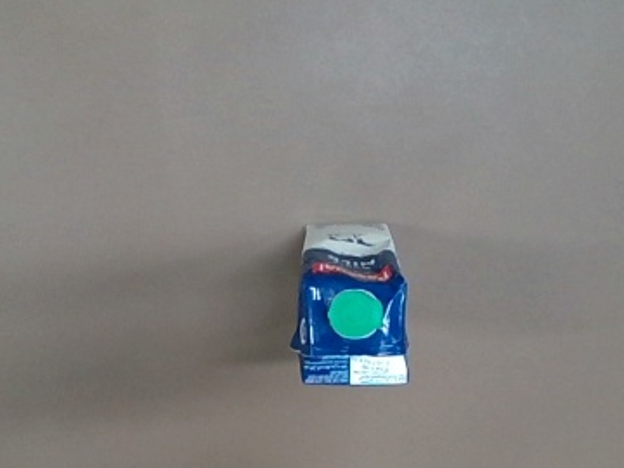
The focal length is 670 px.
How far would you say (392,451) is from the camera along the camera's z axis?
2.174 feet

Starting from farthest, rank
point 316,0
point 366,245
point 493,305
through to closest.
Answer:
1. point 493,305
2. point 316,0
3. point 366,245

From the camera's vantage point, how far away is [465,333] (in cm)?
64.5

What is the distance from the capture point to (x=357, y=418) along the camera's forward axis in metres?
0.657

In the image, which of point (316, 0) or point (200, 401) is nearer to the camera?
point (316, 0)

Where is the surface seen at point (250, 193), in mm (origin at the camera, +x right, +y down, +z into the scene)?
(-57, -37, 625)

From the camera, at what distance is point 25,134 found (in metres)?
0.617

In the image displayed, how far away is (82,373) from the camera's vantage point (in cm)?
65.0

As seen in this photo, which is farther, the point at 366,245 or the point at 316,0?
the point at 316,0

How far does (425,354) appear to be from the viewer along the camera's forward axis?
2.126 feet

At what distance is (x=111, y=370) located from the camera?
2.131 feet

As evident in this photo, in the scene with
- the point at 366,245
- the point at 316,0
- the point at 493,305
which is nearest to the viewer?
the point at 366,245

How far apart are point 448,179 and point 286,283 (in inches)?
6.97

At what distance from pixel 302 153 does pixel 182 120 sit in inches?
4.42

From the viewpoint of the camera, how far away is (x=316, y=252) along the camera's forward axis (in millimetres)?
504

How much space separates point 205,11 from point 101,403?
1.266ft

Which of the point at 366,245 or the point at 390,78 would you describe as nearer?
the point at 366,245

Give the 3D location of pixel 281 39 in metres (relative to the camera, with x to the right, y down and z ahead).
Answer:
(-0.027, -0.170, 0.605)

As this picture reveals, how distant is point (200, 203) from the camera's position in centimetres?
62.6

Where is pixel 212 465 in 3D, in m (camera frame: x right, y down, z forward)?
(-0.102, 0.236, 0.665)

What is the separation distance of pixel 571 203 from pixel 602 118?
79 millimetres

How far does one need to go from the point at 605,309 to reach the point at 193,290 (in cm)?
39.3

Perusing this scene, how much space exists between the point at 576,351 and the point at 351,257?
28.1cm
